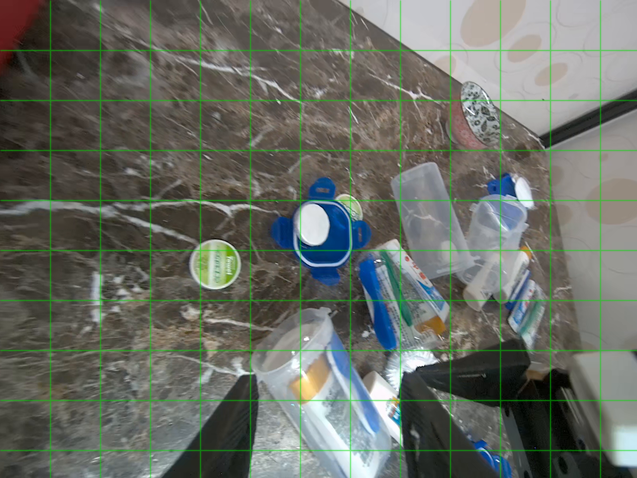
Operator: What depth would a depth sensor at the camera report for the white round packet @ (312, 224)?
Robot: 12.2 in
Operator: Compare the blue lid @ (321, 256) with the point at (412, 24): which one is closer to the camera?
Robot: the blue lid @ (321, 256)
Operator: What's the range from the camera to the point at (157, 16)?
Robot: 11.7 in
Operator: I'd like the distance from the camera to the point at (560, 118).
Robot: 27.3 in
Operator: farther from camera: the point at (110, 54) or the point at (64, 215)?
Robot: the point at (110, 54)
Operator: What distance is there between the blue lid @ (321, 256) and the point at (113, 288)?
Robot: 7.9 in
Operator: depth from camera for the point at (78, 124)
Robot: 9.6 in
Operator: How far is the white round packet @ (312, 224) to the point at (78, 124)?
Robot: 9.1 in
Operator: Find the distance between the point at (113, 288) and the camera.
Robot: 9.2 in
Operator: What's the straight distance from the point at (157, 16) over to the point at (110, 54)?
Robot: 2.8 in
